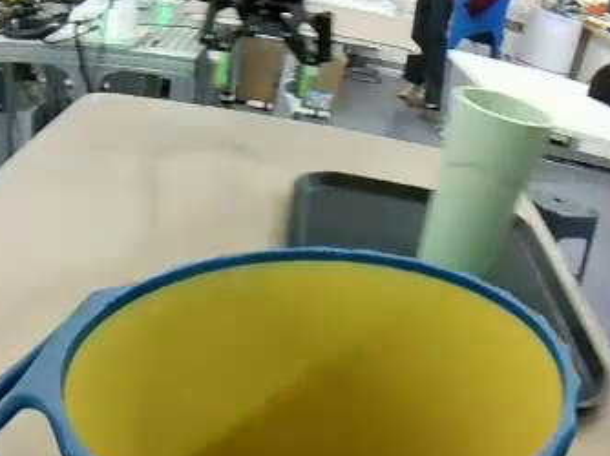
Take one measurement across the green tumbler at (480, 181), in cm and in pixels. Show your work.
Actual span ~ 7.1 cm
Endpoints: (440, 173), (523, 191)
Span in pixels = sqrt((523 - 440)**2 + (191 - 173)**2) = 85 px
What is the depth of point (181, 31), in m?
1.835
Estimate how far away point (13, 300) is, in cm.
44.9
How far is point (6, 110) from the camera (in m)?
1.666
